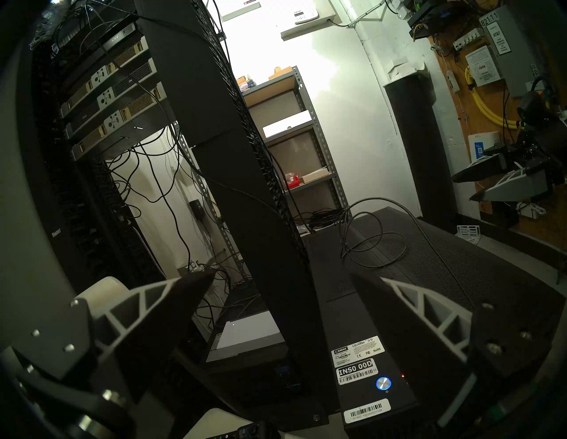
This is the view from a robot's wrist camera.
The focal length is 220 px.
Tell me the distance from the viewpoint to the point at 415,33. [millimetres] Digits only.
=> 907
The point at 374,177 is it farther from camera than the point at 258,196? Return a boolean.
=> True
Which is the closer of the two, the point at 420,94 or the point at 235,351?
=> point at 235,351
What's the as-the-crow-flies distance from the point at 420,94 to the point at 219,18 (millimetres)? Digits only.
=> 1654
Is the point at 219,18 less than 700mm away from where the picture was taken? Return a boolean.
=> False
